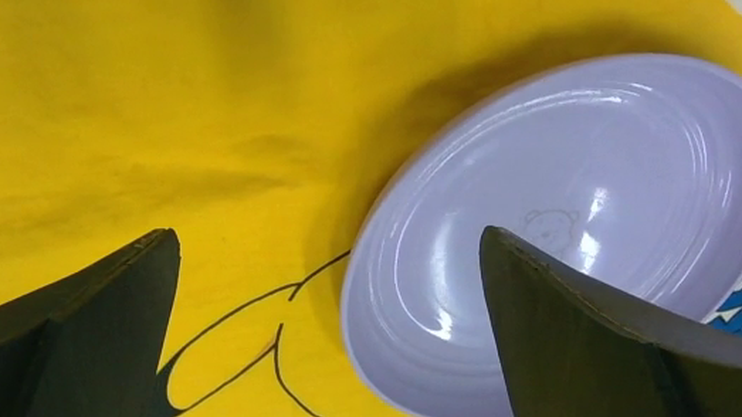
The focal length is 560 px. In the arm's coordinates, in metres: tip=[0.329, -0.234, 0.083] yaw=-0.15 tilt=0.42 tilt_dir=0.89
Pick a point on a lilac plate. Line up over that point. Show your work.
Lilac plate: at (572, 227)
Where the gripper would land: (290, 140)
Gap right in the image ≈ 0.128 m
Gap up in the image ≈ -0.059 m
Image right, in the arm's axes = (cos(yaw), sin(yaw)) = (cos(-0.15), sin(-0.15)) = (0.989, -0.149)
Image up, in the arm's axes = (-sin(yaw), cos(yaw)) = (0.149, 0.989)
Move = gap right * image right + gap up * image up = 0.128 * (0.989, -0.149) + (-0.059) * (0.149, 0.989) = (0.118, -0.077) m
Target = tip + move = (0.329, -0.234) + (0.118, -0.077) = (0.447, -0.311) m
Distance to move = sqrt(0.118^2 + (-0.077)^2) = 0.141 m
Lined up already (within 0.02 m)? 0.141 >= 0.02, so no
